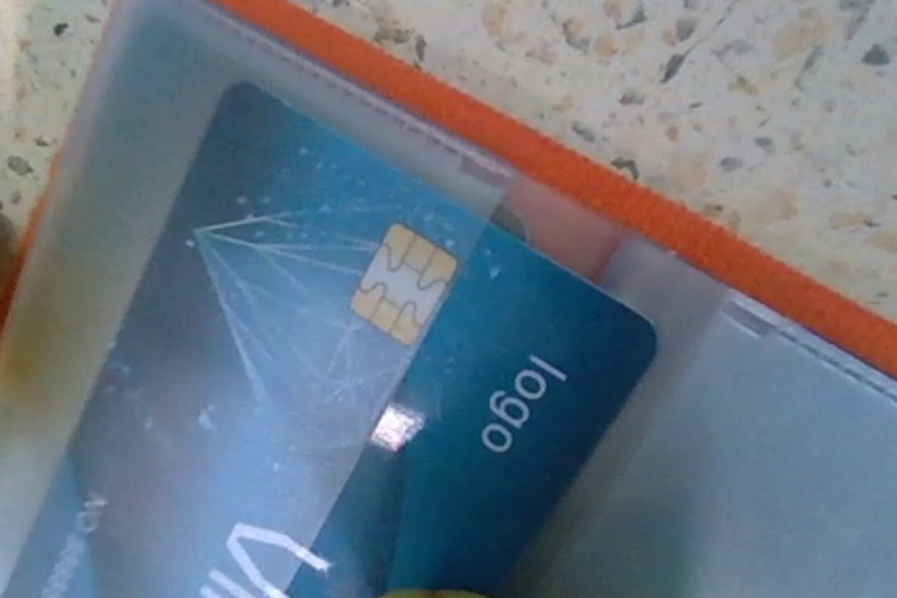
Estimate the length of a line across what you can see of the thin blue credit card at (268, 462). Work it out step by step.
True size ~ 5.7 cm
Edges: (103, 369), (491, 589)
Apparent size = sqrt((491 - 103)**2 + (589 - 369)**2) = 446 px
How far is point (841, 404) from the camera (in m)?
0.082
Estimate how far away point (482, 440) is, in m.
0.092
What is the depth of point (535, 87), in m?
0.092
